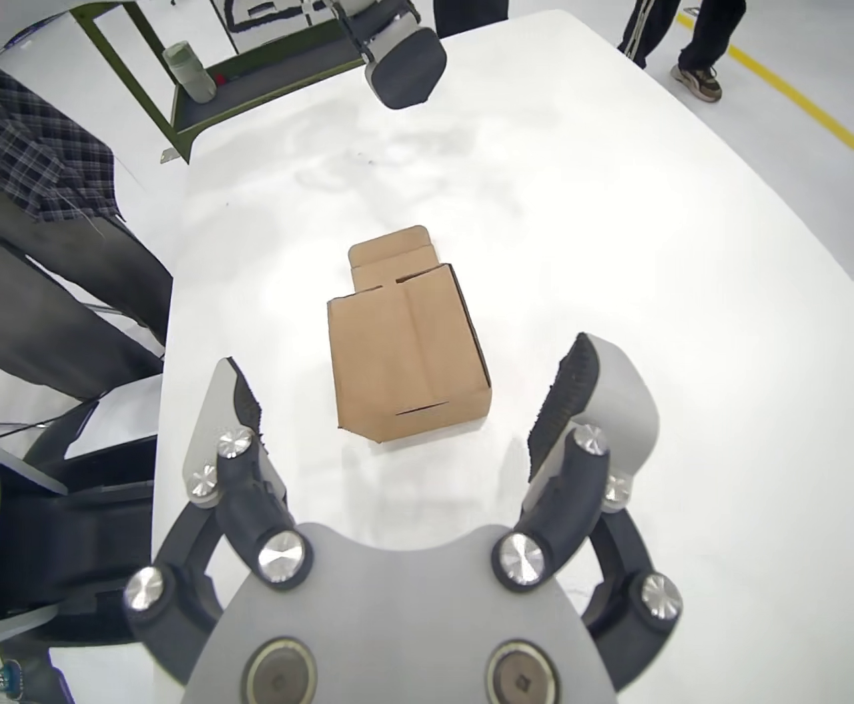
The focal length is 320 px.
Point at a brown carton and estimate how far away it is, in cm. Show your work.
Pixel: (407, 358)
Endpoints: (331, 351), (468, 316)
Apparent size = sqrt((468 - 331)^2 + (351 - 316)^2) = 141 px
Physical size ≈ 8.1 cm
Depth = focal length * physical size / apparent size = 320 * 8.1 / 141 = 18.4 cm
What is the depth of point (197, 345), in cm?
31.3
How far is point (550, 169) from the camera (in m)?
0.317
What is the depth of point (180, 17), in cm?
278.1
